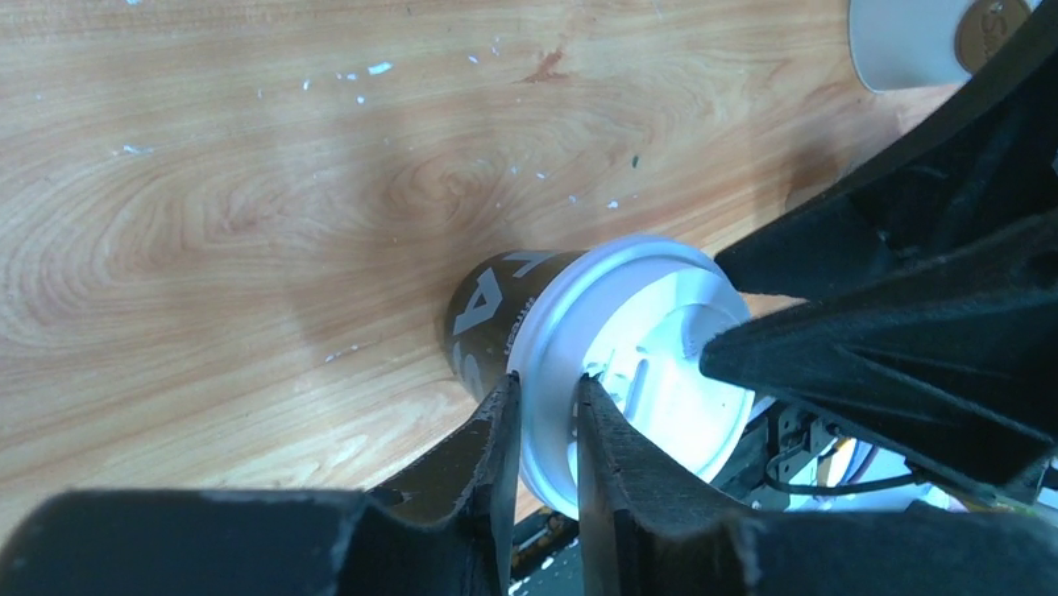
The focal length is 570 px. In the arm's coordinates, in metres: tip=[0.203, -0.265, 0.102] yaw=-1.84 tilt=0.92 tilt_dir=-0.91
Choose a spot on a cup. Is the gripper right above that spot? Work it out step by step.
Cup: at (493, 310)
Spot straight below the gripper: (548, 388)
Gap right in the picture: about 0.020 m (measured in the arm's xy plane; from this camera angle, the point appears left of the landing spot)
Gap up in the picture: about 0.010 m
Picture right, in the arm's axes = (cos(yaw), sin(yaw)) = (cos(-1.84), sin(-1.84)) = (-0.266, -0.964)
Picture up, in the arm's axes = (-sin(yaw), cos(yaw)) = (0.964, -0.266)
Move = gap right * picture right + gap up * picture up = 0.020 * (-0.266, -0.964) + 0.010 * (0.964, -0.266) = (0.004, -0.022) m
New position = tip + move = (0.203, -0.265) + (0.004, -0.022) = (0.207, -0.287) m
Distance to move = sqrt(0.004^2 + (-0.022)^2) = 0.022 m
Lined up (within 0.02 m)? 0.022 >= 0.02, so no
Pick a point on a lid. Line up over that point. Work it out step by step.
Lid: at (644, 343)
Spot straight below the gripper: (548, 388)
Gap right in the picture: about 0.026 m
Gap up in the picture: about 0.010 m
Picture right, in the arm's axes = (cos(yaw), sin(yaw)) = (cos(-1.84), sin(-1.84)) = (-0.266, -0.964)
Picture up, in the arm's axes = (-sin(yaw), cos(yaw)) = (0.964, -0.266)
Move = gap right * picture right + gap up * picture up = 0.026 * (-0.266, -0.964) + 0.010 * (0.964, -0.266) = (0.003, -0.028) m
New position = tip + move = (0.203, -0.265) + (0.003, -0.028) = (0.206, -0.293) m
Distance to move = sqrt(0.003^2 + (-0.028)^2) = 0.028 m
Lined up already (within 0.02 m)? 0.028 >= 0.02, so no
